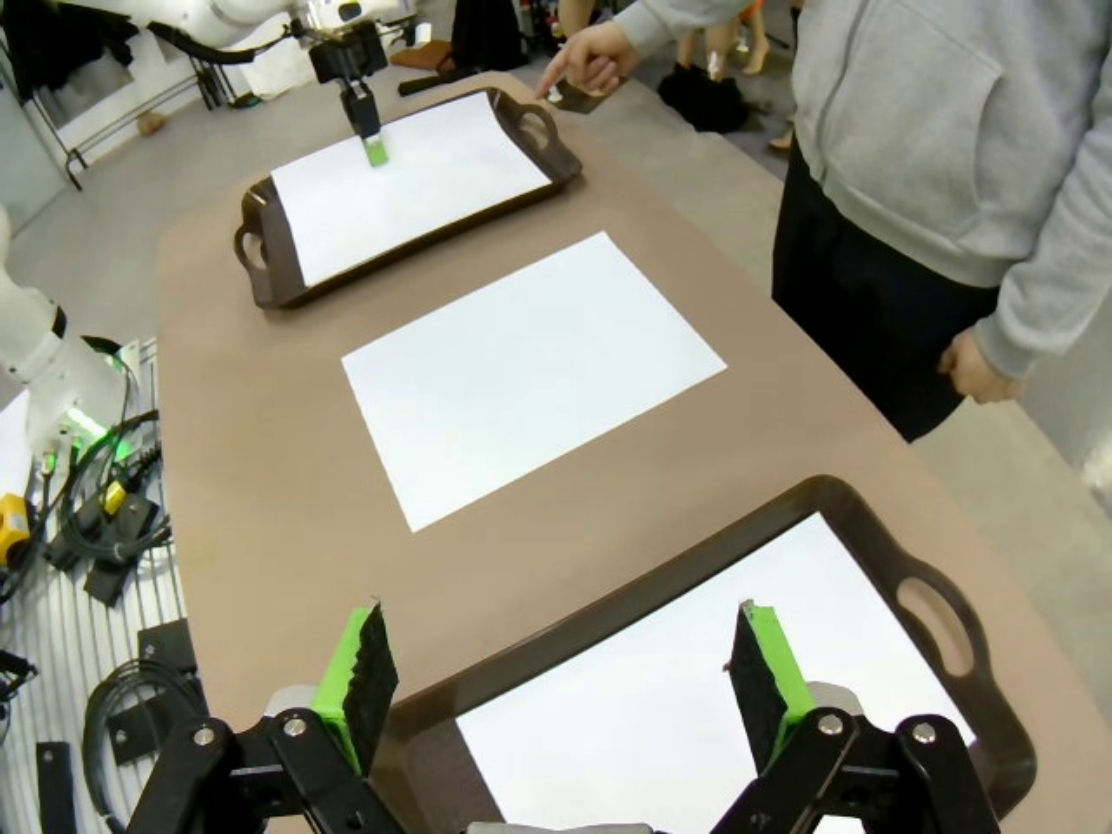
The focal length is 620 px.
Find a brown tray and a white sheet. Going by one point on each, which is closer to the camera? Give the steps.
Brown tray: at (264, 242), depth ≈ 69.6 cm
White sheet: at (542, 360), depth ≈ 54.7 cm
Comparison: 54.7 < 69.6
Answer: white sheet
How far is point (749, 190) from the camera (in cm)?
195.5
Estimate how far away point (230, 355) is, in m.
0.608
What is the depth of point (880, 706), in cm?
35.5
